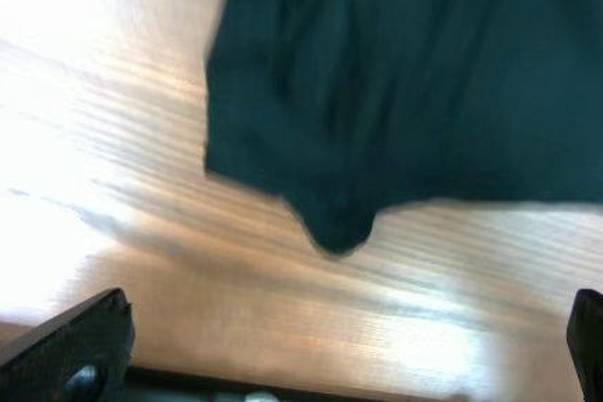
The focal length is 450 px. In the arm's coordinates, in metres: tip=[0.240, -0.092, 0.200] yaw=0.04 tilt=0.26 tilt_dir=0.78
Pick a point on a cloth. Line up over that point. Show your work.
Cloth: pixel (515, 50)
Going straight down, the gripper lands at: (288, 113)
Gap right in the picture ≈ 0.159 m
Gap up in the picture ≈ 0.041 m
Picture right, in the arm's axes = (cos(yaw), sin(yaw)) = (cos(0.04), sin(0.04)) = (0.999, 0.040)
Picture up, in the arm's axes = (-sin(yaw), cos(yaw)) = (-0.040, 0.999)
Move = gap right × picture right + gap up × picture up = 0.159 × (0.999, 0.040) + 0.041 × (-0.040, 0.999) = (0.157, 0.047) m
New position = tip + move = (0.240, -0.092) + (0.157, 0.047) = (0.397, -0.045) m
Distance to move = √(0.157² + 0.047²) = 0.164 m
Lined up before the move (within 0.02 m)? 0.164 ≥ 0.02, so no
